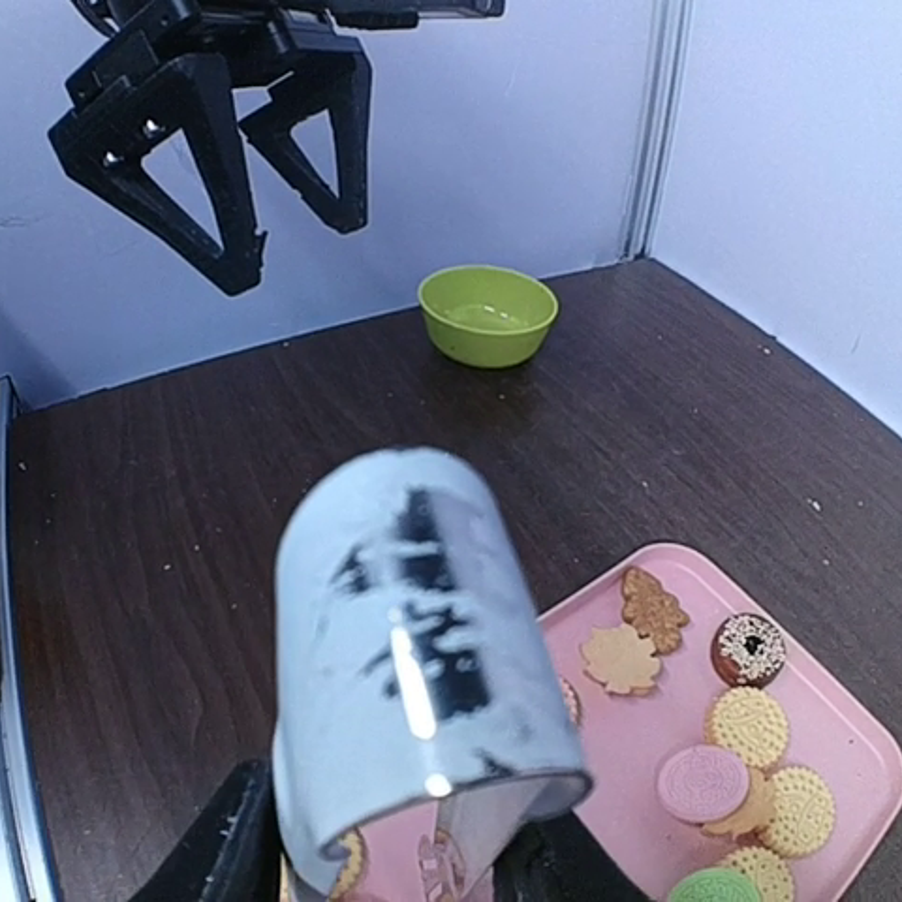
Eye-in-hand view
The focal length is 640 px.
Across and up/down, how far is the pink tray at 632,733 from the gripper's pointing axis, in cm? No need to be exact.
Right by 13 cm and down by 16 cm.
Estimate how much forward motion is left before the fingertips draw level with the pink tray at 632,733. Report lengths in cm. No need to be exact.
14 cm.
